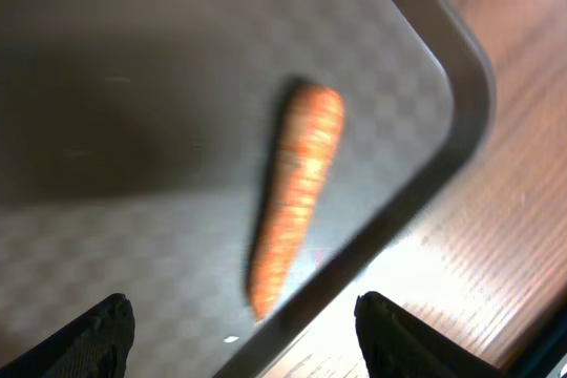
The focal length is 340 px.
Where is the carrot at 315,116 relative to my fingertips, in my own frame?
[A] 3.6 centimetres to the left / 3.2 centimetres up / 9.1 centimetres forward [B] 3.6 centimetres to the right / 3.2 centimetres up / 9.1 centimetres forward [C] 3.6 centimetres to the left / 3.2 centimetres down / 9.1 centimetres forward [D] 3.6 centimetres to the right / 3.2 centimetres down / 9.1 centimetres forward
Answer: B
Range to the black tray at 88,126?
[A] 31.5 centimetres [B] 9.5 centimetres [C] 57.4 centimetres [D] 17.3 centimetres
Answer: D
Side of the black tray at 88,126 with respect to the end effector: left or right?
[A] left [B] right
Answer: A
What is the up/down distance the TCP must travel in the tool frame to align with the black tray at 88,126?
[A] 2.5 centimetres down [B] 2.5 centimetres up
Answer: B
